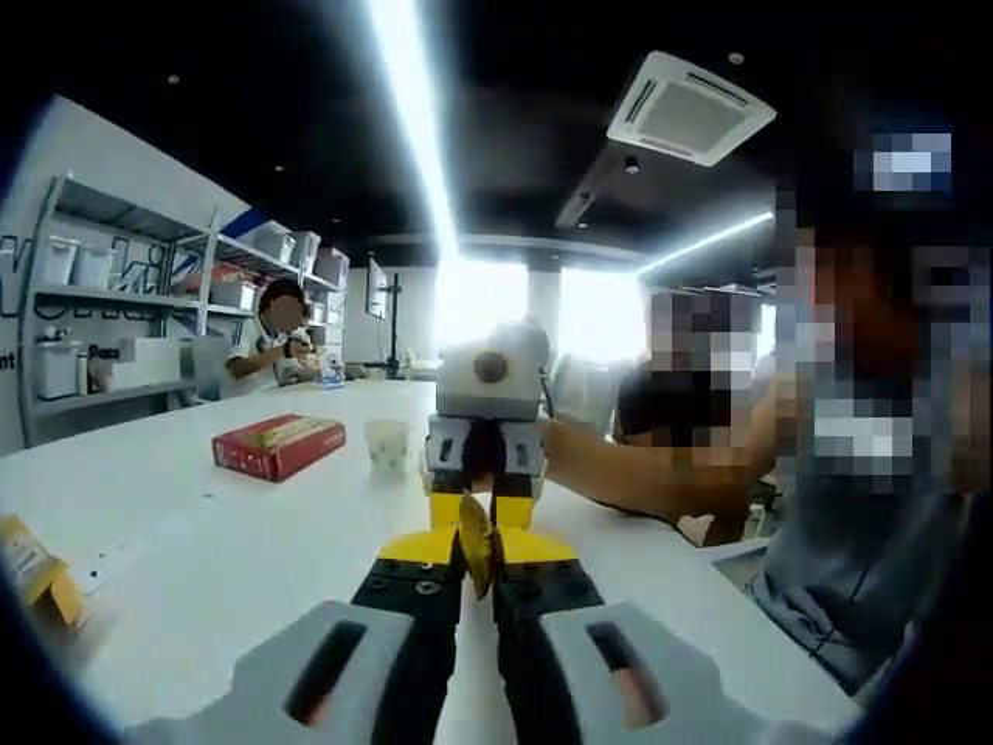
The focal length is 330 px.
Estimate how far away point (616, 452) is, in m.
0.363
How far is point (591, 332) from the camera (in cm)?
504.5
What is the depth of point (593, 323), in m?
5.056
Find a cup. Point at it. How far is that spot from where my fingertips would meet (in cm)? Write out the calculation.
Where the fingertips would meet: at (482, 502), depth ≈ 12.4 cm
Cup: at (388, 435), depth ≈ 47.2 cm
Forward = object depth - fingertip depth = 47.2 - 12.4 = 34.8 cm
Right of the fingertips ≈ -14.8 cm
Down from the fingertips ≈ 3.8 cm
Total distance = sqrt(forward^2 + right^2 + down^2) = sqrt(34.8^2 + (-14.8)^2 + 3.8^2) = 38.0 cm
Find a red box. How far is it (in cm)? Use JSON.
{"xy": [273, 449], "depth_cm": 40.3}
